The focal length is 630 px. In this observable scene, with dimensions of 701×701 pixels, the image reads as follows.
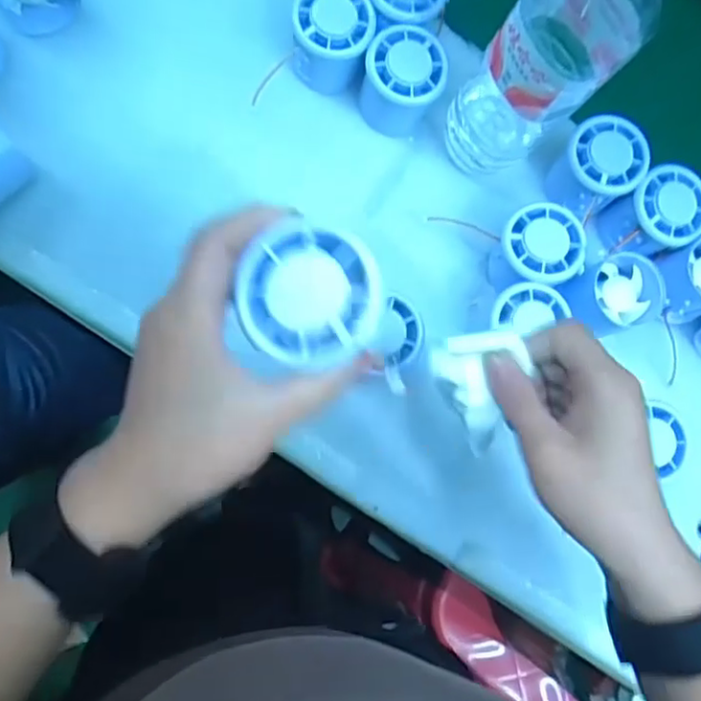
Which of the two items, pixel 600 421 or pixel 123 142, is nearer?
pixel 600 421

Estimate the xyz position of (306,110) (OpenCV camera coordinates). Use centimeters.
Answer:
(-3.2, -17.5, 46.1)

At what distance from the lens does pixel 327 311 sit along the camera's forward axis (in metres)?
0.236

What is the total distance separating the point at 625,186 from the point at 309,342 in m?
0.307

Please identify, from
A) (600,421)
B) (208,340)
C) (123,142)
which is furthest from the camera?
(123,142)

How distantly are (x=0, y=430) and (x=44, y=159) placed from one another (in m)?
0.188

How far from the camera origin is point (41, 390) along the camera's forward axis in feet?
1.354

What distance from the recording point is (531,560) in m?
0.439

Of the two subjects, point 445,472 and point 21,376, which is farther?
point 445,472

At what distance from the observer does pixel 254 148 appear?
45.6 cm

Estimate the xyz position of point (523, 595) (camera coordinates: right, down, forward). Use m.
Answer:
(0.120, 0.170, 0.440)

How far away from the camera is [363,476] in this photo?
1.453 ft

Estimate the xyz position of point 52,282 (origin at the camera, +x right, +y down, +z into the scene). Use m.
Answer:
(-0.209, -0.048, 0.442)

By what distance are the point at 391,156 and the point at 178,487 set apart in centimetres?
32.8

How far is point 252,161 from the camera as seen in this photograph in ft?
1.496

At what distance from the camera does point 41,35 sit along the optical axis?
0.449m

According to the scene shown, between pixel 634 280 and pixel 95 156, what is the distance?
1.268ft

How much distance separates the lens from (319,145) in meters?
0.467

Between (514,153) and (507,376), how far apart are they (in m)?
0.244

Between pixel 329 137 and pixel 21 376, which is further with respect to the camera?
pixel 329 137

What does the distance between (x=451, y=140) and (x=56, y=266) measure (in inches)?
11.73

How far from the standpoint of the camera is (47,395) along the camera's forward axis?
1.369 feet

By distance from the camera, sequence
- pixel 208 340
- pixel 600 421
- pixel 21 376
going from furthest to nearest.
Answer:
pixel 21 376 > pixel 600 421 > pixel 208 340
